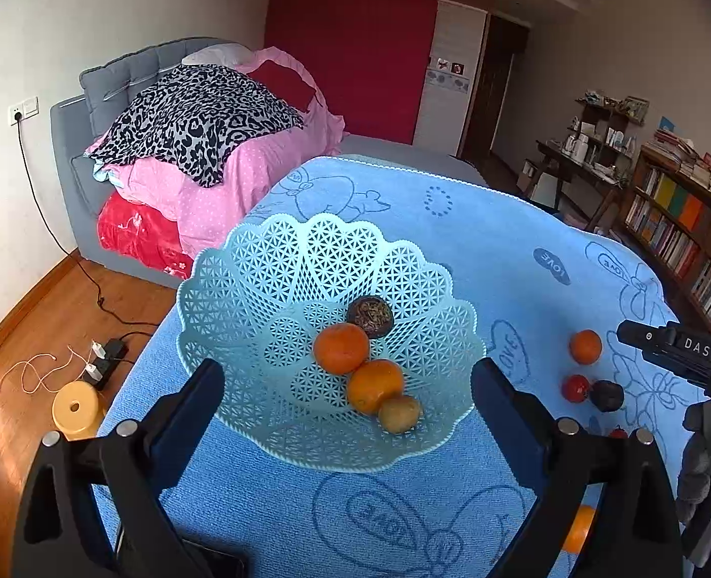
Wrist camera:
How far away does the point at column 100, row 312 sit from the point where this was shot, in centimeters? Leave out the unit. 104.4
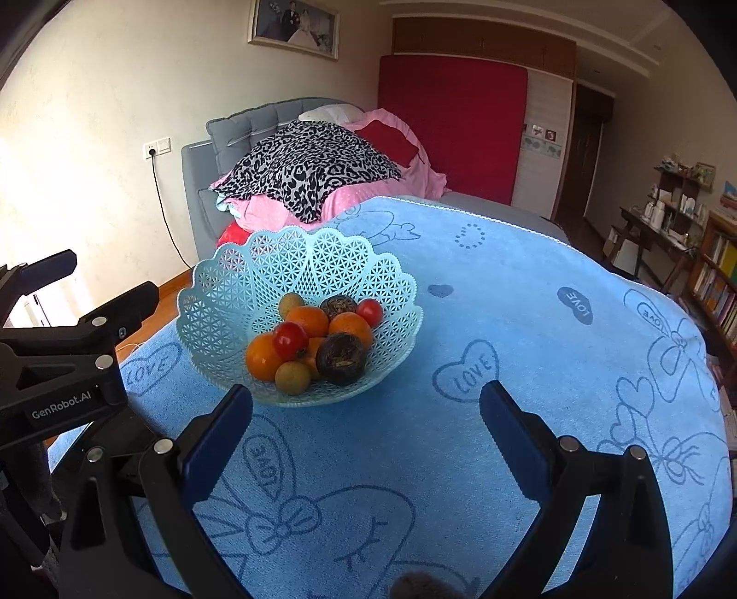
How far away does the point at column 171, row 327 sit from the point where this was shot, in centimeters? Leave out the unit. 25.8
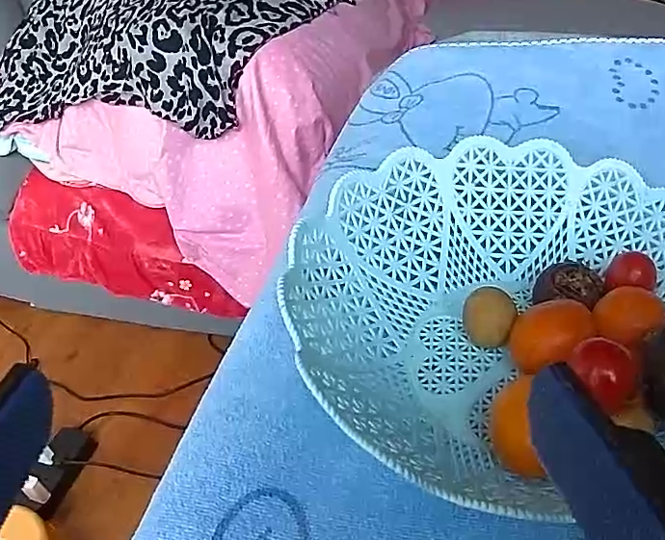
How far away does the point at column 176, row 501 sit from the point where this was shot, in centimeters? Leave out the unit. 23.2
